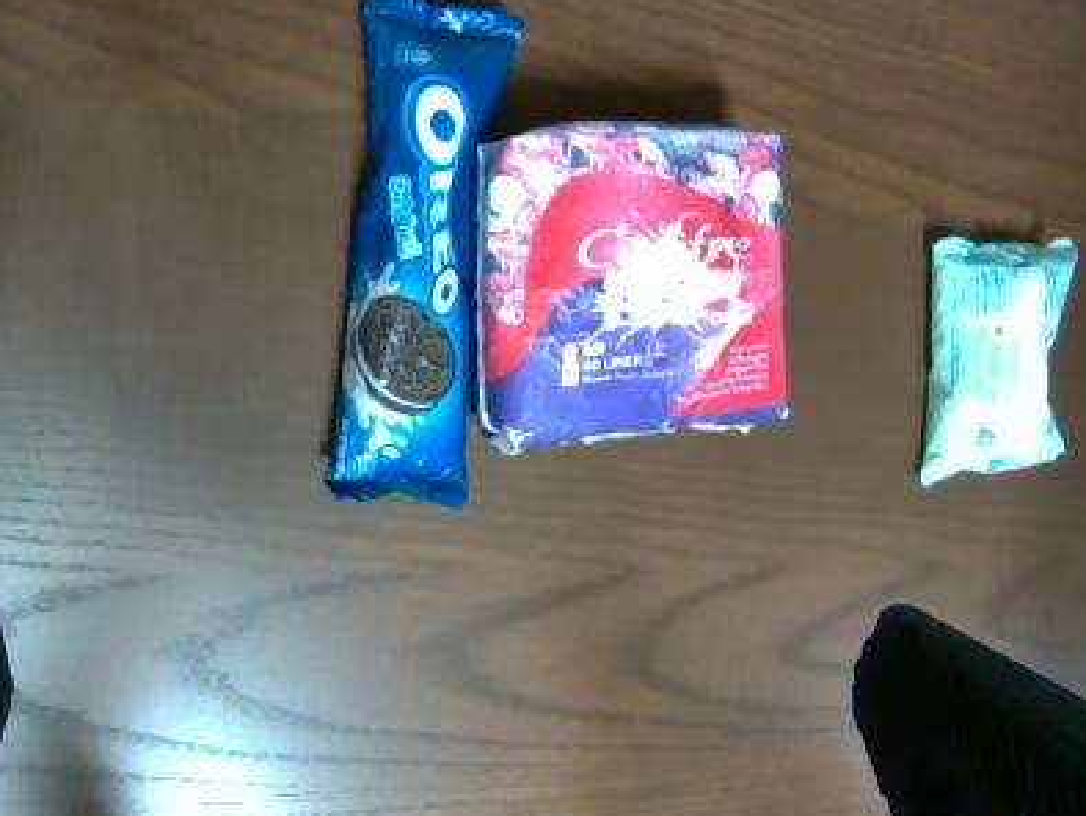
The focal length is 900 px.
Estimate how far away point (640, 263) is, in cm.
33.7
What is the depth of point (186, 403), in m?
0.35
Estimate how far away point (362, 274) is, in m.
0.35
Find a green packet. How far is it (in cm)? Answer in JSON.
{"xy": [1004, 282], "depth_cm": 45.6}
